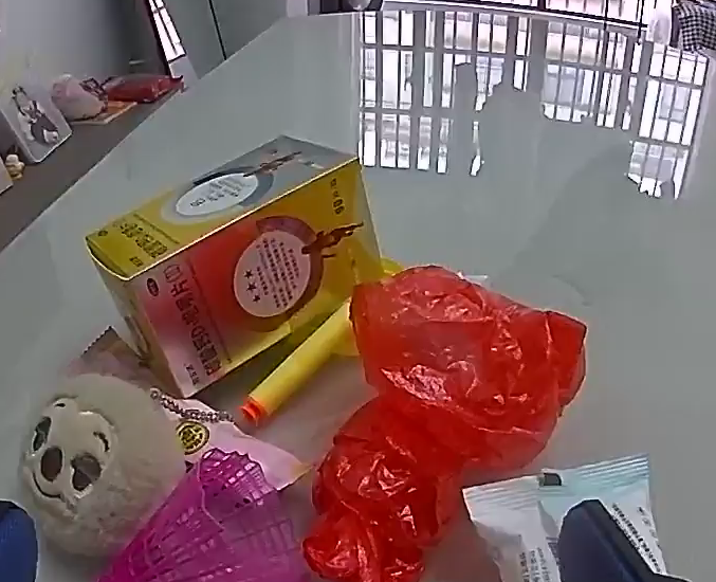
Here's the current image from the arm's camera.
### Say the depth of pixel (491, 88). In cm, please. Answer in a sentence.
The range from the camera to pixel (491, 88) is 70.4 cm.

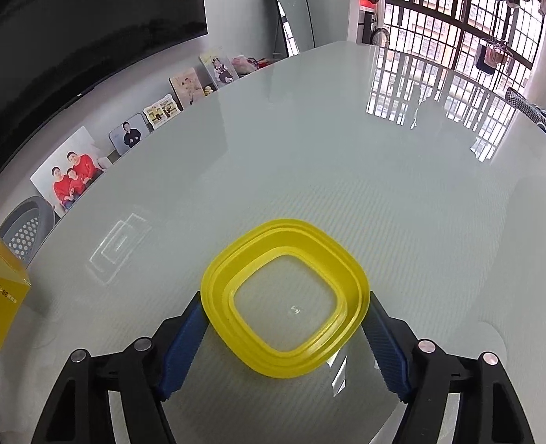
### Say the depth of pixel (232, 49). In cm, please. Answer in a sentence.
The range from the camera to pixel (232, 49) is 123.0 cm.

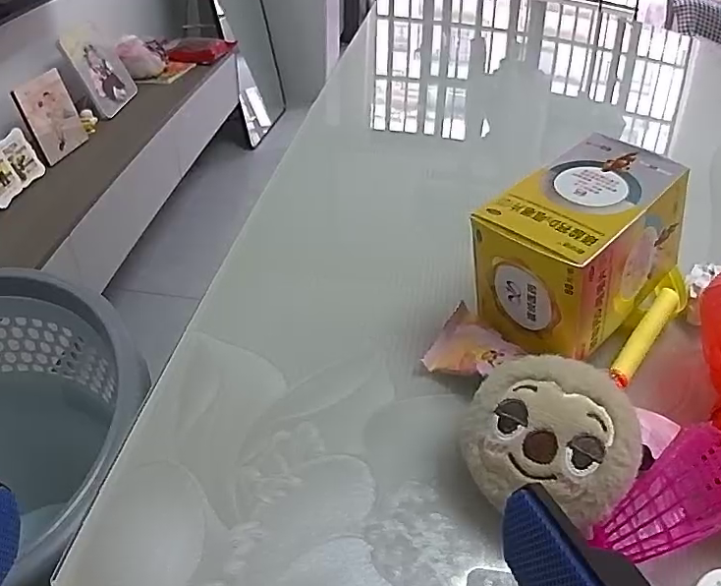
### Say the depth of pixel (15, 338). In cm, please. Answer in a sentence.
The range from the camera to pixel (15, 338) is 39.7 cm.

